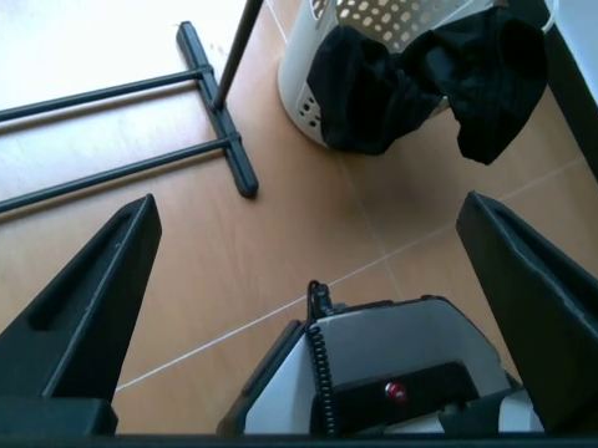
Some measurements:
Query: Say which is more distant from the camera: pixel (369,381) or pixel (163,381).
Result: pixel (163,381)
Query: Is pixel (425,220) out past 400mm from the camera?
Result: yes
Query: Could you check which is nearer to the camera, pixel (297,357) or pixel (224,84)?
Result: pixel (297,357)
